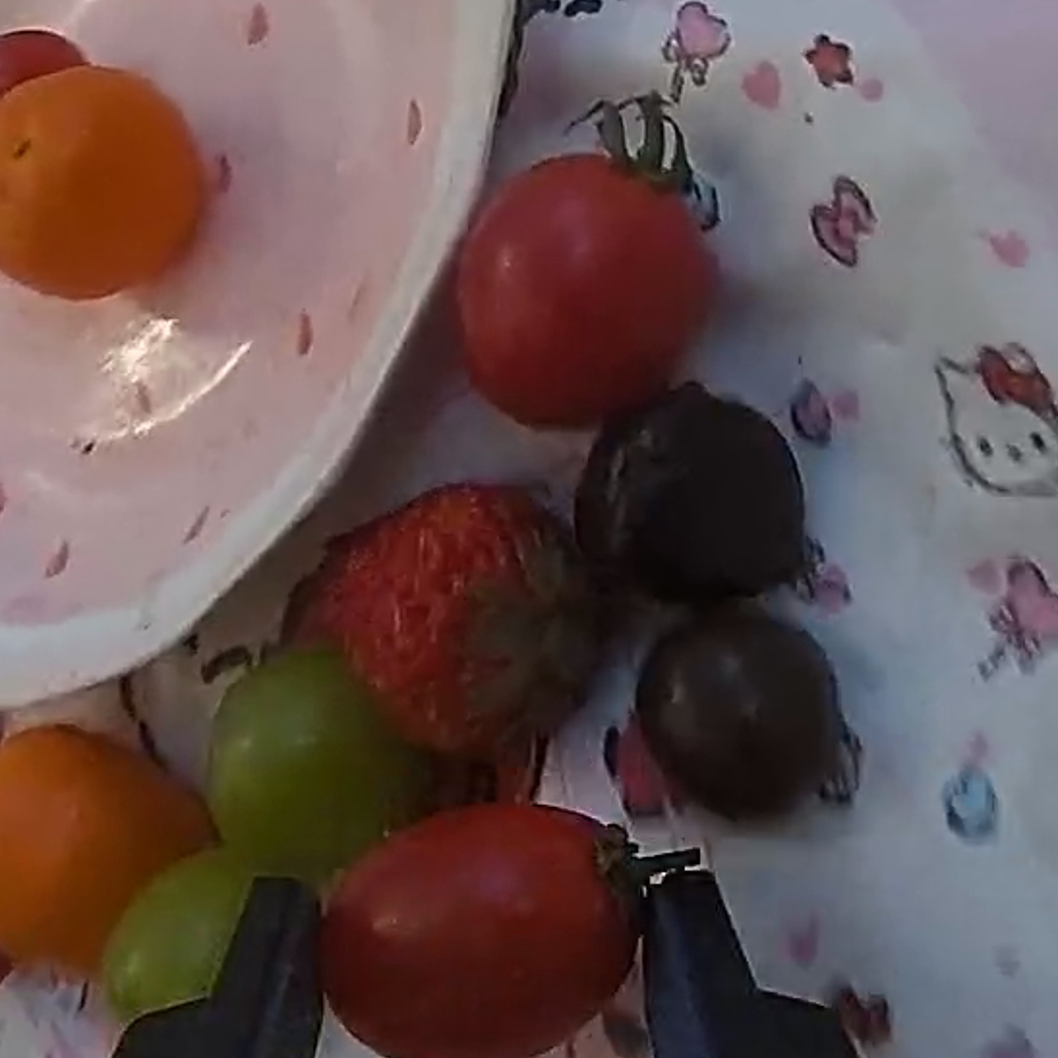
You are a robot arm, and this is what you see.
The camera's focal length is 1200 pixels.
Operator: What's the strawberry near (470, 617)'s width? Use metres.
Robot: approximately 0.034 m
Operator: Compute the depth of the strawberry near (470, 617) in camera coordinates. Use metres.
Robot: approximately 0.139 m
